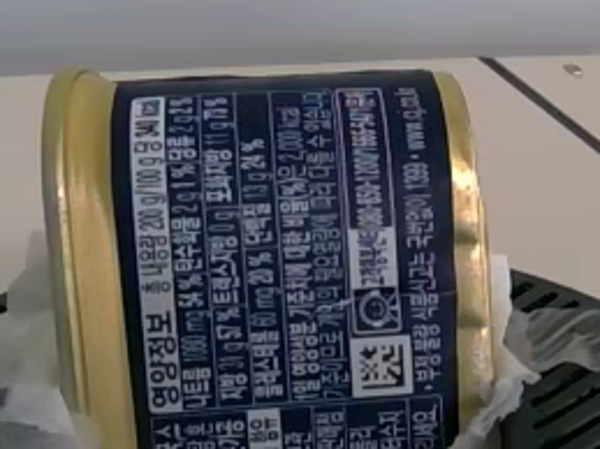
For this image, determine the depth of pixel [179, 209]. Report lengths in inches. Tell me briefly.
Approximately 3.9 in.
Let me know the depth of pixel [311, 373]. Report lengths in inches. Tell me briefly.
It's 3.9 in away.
does pixel [513, 17] sit closer to the lens than pixel [137, 271] does
no
Can you tell me whether pixel [591, 140] or pixel [543, 348] is closer to the camera? Tell me briefly.
Pixel [543, 348] is closer to the camera.
